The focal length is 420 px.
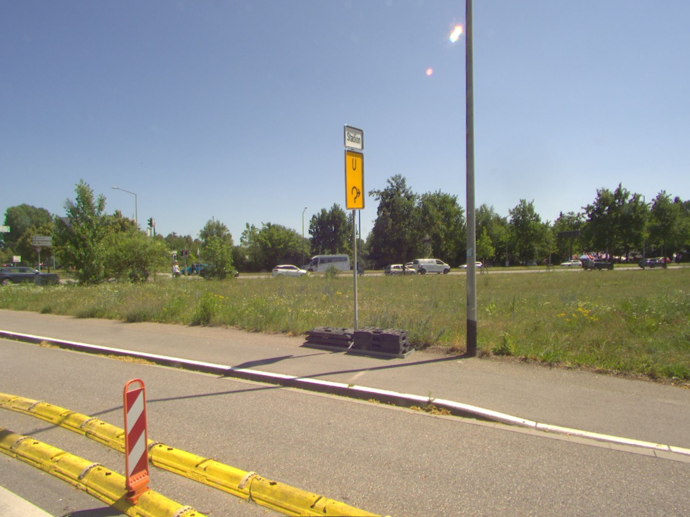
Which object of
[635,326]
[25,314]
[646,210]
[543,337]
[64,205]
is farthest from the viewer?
[646,210]

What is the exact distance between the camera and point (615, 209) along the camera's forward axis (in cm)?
5432

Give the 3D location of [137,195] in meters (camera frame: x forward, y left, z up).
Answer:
(50.06, 24.95, 7.31)

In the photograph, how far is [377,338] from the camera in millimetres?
6690

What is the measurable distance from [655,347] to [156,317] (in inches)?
403

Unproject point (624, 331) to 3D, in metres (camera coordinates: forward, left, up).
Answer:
(7.18, -4.63, -1.17)

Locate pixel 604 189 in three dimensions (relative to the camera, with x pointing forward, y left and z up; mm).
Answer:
(57111, -33978, 8739)

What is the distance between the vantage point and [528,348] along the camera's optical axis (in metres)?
6.64

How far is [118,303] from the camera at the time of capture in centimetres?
1207

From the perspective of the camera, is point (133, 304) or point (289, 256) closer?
point (133, 304)

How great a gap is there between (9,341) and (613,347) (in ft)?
37.1

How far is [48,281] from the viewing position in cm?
2054

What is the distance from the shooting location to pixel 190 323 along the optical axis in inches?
384

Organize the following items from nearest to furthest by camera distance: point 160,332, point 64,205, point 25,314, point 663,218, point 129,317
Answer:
1. point 160,332
2. point 129,317
3. point 25,314
4. point 64,205
5. point 663,218

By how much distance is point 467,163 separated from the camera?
6.46m

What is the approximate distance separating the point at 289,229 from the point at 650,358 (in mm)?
63906

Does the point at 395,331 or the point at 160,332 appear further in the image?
the point at 160,332

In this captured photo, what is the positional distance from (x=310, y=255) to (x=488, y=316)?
213 feet

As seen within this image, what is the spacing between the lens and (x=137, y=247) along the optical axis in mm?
25410

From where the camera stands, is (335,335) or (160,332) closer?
(335,335)

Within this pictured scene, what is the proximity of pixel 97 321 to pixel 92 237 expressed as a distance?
15.6 metres

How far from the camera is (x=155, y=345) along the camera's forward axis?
762cm

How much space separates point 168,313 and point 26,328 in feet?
10.4
